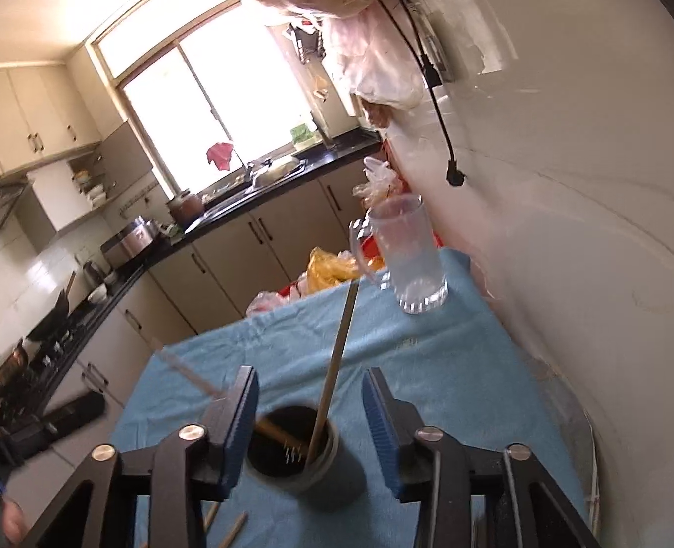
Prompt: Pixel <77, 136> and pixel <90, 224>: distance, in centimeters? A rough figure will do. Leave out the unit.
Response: 68

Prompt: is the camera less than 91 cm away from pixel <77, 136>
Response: No

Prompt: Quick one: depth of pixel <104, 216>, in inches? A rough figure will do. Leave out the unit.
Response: 72

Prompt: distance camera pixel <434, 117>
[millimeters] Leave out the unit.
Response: 554

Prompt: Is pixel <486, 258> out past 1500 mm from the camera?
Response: No

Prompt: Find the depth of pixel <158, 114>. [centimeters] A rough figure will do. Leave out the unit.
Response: 164

